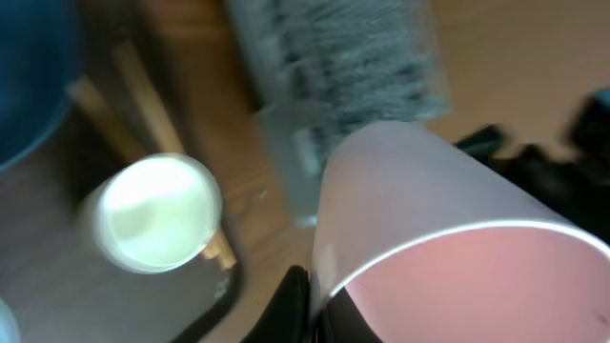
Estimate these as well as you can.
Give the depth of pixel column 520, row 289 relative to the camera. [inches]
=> 3.9 in
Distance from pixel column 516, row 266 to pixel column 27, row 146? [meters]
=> 0.260 m
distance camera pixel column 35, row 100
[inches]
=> 8.0 in
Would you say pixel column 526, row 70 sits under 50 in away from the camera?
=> yes
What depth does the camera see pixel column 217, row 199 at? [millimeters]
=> 341 mm
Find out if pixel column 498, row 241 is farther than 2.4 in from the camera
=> yes
